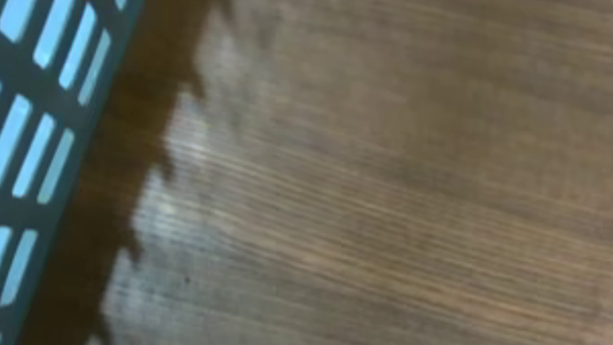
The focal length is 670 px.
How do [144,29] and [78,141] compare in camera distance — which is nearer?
[78,141]

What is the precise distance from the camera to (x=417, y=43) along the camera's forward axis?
0.944 ft

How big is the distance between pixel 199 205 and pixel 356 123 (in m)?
0.07

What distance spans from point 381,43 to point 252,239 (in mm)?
100

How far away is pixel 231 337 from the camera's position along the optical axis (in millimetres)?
269

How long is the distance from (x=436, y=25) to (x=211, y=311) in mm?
154

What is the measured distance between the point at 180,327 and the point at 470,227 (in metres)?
0.13

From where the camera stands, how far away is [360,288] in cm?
27.0

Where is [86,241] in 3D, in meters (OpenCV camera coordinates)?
(-0.091, 0.029, 0.279)

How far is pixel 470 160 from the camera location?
0.911 ft

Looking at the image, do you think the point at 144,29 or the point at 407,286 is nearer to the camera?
the point at 407,286

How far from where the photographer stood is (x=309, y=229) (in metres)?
0.28

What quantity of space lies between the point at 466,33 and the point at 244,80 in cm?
9.7

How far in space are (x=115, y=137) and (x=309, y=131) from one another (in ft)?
0.27

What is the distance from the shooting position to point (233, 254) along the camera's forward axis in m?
0.28

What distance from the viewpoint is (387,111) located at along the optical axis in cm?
28.3

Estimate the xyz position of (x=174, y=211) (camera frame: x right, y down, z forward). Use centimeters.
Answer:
(-5.4, 1.7, 28.0)

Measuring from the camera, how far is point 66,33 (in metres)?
0.23

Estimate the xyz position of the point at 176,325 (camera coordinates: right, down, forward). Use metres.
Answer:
(-0.053, 0.063, 0.271)

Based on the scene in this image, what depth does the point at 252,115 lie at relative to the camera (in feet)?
0.94
